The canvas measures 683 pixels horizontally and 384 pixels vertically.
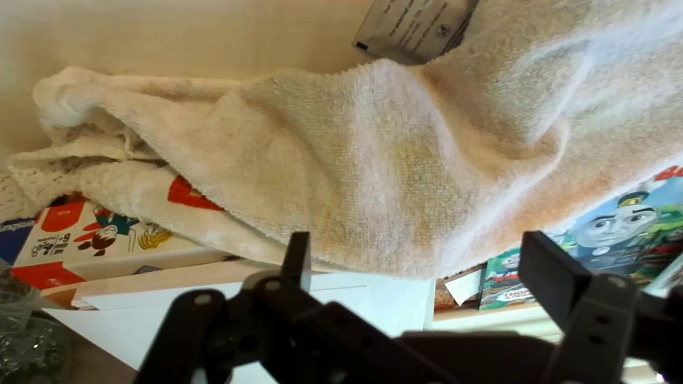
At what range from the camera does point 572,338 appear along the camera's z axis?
8.5 cm

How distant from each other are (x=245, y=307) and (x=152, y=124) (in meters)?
0.150

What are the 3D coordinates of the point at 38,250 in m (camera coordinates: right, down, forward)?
(-0.191, 0.036, 0.245)

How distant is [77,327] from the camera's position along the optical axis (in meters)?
0.264

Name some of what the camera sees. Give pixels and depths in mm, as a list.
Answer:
- red-and-white box (96,246): 239 mm
- worktop (187,32): 231 mm
- white cloth (374,176): 197 mm
- picture book (614,230): 332 mm

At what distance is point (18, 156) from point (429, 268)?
280 mm

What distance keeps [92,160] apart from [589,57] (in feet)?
0.943

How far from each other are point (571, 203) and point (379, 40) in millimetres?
149

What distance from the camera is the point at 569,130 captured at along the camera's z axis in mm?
217

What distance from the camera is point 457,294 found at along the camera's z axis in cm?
42.7

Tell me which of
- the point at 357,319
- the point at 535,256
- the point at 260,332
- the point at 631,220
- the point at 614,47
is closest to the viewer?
the point at 357,319

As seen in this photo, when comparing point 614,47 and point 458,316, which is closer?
point 614,47

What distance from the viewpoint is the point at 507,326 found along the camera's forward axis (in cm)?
46.5

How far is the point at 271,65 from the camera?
0.251 metres

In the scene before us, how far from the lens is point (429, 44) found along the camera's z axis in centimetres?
24.4

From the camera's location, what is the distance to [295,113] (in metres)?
0.208

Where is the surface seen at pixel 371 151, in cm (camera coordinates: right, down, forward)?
(1.3, -2.1, 19.6)

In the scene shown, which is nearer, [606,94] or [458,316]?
[606,94]
